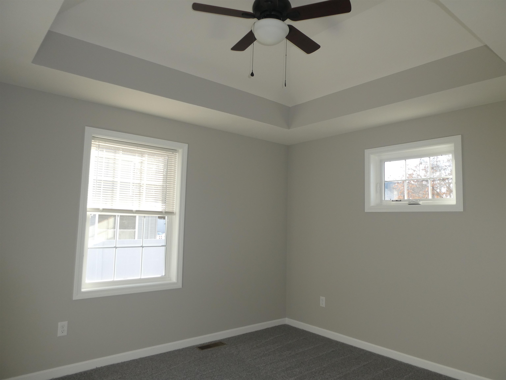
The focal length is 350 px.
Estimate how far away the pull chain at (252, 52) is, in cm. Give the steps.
Edge pixels: (253, 23), (251, 76)
True span ≈ 36.3 cm
Span in pixels = √((253 - 251)² + (76 - 23)²) = 53 px
Depth = focal length · true span / span in pixels = 350 · 36.3 / 53 = 239.7 cm
